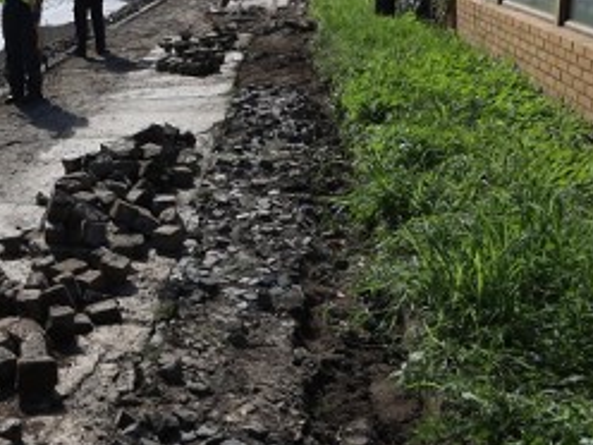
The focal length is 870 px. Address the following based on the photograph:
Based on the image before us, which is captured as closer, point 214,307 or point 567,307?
point 567,307

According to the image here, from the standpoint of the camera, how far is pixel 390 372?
3505mm

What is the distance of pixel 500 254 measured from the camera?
3.47 m

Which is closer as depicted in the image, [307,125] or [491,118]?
[491,118]

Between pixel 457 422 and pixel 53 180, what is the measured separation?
4.07m

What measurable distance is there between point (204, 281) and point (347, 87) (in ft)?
11.2

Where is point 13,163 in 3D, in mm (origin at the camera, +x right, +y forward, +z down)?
(-2244, 6641, -448)

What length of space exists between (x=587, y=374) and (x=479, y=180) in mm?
1758

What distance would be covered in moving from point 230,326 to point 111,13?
52.5ft

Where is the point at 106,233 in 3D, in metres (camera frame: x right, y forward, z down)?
(-1.04, 4.68, 0.06)

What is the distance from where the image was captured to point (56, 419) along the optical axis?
3152mm

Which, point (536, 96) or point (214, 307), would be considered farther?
point (536, 96)

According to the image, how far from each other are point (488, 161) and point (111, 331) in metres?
2.22

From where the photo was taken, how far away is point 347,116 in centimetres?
666

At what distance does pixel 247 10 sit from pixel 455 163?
12.7 metres

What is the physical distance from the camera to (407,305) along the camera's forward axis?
3.64 metres

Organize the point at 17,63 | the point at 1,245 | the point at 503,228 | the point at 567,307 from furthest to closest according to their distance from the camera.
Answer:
the point at 17,63 > the point at 1,245 > the point at 503,228 > the point at 567,307

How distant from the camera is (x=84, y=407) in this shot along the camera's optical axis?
128 inches

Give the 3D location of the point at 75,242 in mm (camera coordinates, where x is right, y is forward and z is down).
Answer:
(-1198, 4633, 118)

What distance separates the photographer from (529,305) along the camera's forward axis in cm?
327

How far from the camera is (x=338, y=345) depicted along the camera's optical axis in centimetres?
376

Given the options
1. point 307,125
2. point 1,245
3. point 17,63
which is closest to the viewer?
point 1,245

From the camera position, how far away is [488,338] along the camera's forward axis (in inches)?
124
